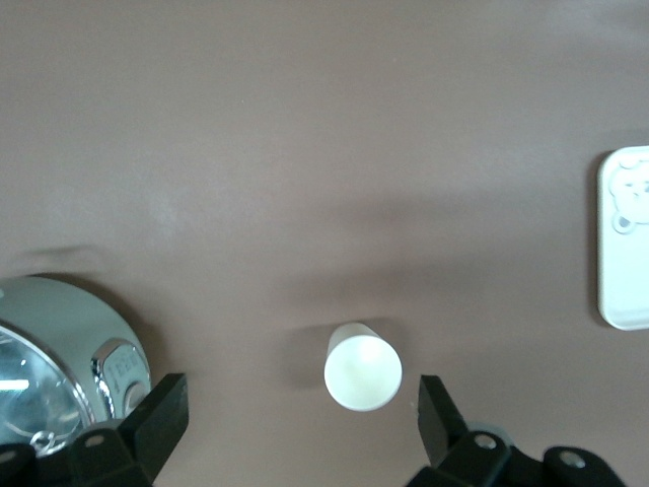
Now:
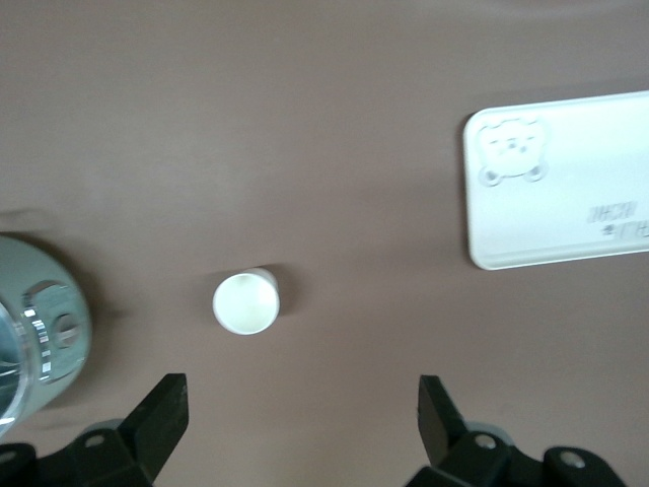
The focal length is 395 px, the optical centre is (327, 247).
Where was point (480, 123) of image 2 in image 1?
[616, 163]
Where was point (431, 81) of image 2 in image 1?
[564, 114]
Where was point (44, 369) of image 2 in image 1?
hidden
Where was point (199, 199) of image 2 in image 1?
[293, 239]
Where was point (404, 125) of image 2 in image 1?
[532, 161]
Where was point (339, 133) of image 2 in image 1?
[459, 168]
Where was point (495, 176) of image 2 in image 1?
[628, 222]
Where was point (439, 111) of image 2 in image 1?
[571, 147]
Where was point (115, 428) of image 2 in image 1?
on the gripper
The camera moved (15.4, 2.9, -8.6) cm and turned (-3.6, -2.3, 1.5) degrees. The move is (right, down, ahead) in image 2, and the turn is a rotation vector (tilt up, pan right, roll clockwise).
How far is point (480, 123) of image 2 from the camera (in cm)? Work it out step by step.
In image 1: (616, 163)
Lens distortion: small
Without the rotation = (616, 163) rotated by (3.6, 2.3, -1.5) degrees = (643, 125)
Parallax in x = 643 - 480 = 163 px
Pixels from centre = 643 - 327 = 316 px
Depth = (focal length × move right - pixels from centre × move ahead) / parallax = (395 × 15.4 - 316 × (-8.6)) / 163 = (6083 - (-2717.6)) / 163 = 8800.6 / 163 = 54.0 cm
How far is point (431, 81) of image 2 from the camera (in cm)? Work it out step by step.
In image 1: (564, 114)
Lens distortion: small
Without the rotation = (564, 114) rotated by (3.6, 2.3, -1.5) degrees = (588, 75)
Parallax in x = 588 - 431 = 157 px
Pixels from centre = 588 - 327 = 261 px
Depth = (focal length × move right - pixels from centre × move ahead) / parallax = (395 × 15.4 - 261 × (-8.6)) / 157 = (6083 - (-2244.6)) / 157 = 8327.6 / 157 = 53.0 cm
